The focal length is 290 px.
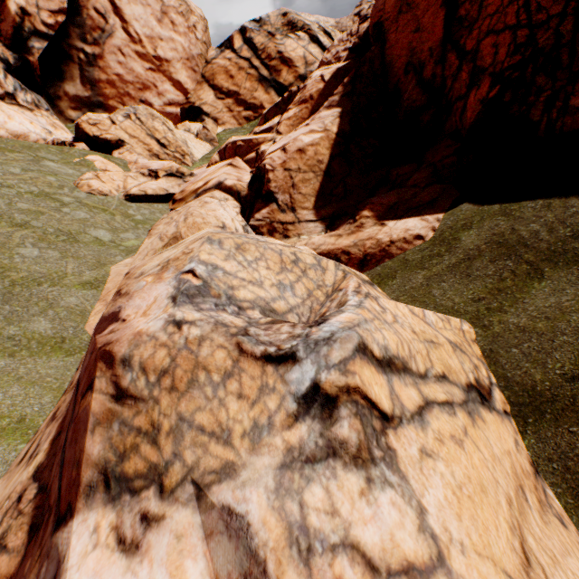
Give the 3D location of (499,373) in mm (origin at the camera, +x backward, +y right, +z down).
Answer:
(-7621, 5537, 2203)

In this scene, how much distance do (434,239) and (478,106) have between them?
716cm

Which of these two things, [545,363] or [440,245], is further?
[440,245]

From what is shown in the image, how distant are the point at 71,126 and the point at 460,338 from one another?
3979 cm

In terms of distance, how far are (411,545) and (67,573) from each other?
3.31 m

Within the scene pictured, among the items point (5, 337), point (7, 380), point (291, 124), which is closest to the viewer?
point (7, 380)

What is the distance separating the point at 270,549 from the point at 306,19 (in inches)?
2172

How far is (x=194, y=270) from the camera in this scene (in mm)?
4879

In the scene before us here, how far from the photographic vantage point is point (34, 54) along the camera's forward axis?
83.9 feet

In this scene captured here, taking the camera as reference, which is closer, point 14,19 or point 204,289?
point 204,289

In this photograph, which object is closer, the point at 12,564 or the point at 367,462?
the point at 367,462

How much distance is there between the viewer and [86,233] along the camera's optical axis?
14.3 m

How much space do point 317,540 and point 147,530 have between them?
65.1 inches

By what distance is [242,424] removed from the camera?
3.35m

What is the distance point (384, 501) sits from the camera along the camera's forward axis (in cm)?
288

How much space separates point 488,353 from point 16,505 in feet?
35.8

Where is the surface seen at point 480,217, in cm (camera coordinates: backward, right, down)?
(-1081, 715, -269)

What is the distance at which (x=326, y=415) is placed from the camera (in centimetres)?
330

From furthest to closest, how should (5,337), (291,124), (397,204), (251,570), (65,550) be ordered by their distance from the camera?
(291,124), (397,204), (5,337), (65,550), (251,570)

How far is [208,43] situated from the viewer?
38.9m

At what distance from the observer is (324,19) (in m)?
48.4

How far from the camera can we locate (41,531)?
4.27m

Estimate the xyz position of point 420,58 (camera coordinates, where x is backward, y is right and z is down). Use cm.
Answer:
(-1565, 707, -1249)
